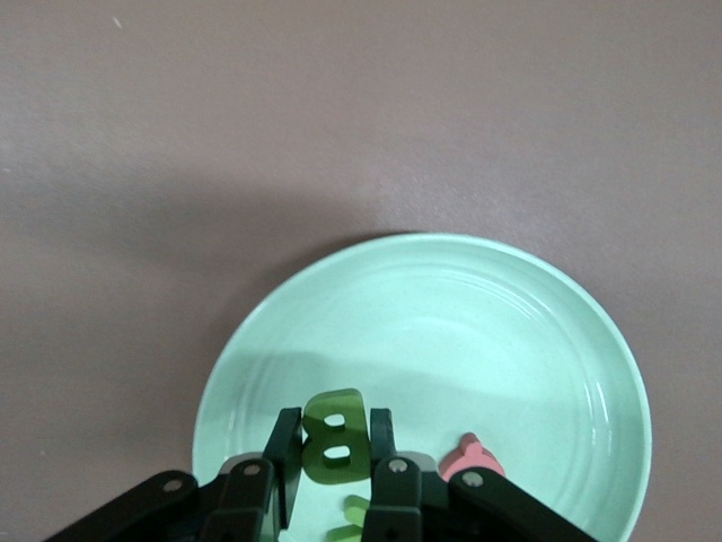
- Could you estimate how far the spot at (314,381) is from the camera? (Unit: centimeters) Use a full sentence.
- The z-distance from the camera to the spot at (314,381) is 19.9 centimeters.
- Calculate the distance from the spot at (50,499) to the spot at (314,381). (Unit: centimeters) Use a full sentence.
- The vector from the spot at (50,499) to the spot at (314,381) has a length of 13.9 centimeters.
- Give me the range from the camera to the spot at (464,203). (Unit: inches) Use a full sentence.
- The spot at (464,203) lies at roughly 7.8 inches from the camera.
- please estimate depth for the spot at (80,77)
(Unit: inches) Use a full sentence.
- Along the camera's viewing axis, the spot at (80,77) is 7.3 inches out.
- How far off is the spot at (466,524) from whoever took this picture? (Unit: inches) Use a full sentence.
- The depth of the spot at (466,524) is 4.1 inches.
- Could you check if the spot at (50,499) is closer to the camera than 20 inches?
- yes
